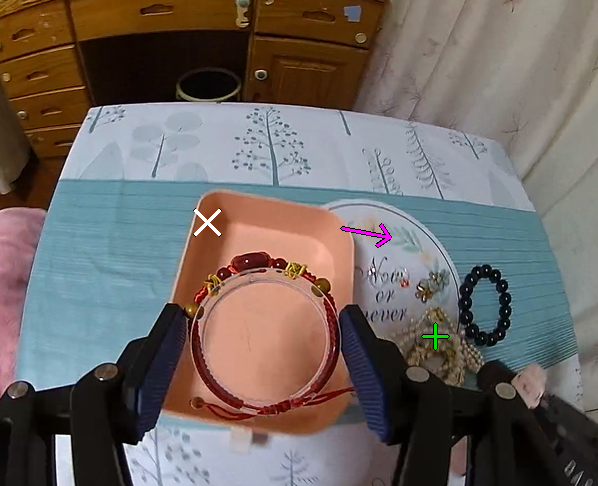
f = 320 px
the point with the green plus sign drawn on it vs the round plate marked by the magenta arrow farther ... The round plate marked by the magenta arrow
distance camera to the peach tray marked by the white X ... 26.1 cm
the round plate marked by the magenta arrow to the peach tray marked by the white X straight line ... 18.2 cm
